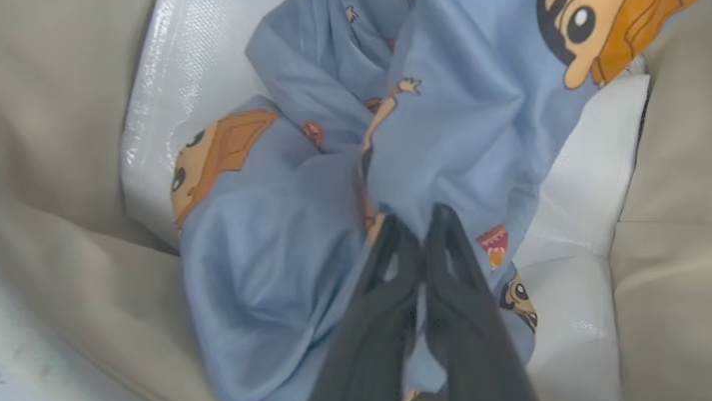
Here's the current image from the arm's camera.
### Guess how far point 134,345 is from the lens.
Roughly 0.162 m.

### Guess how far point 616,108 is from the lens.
Roughly 0.233 m.

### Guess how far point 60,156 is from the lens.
Roughly 0.196 m.

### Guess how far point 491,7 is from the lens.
Roughly 0.122 m.

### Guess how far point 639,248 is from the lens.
Roughly 0.217 m.

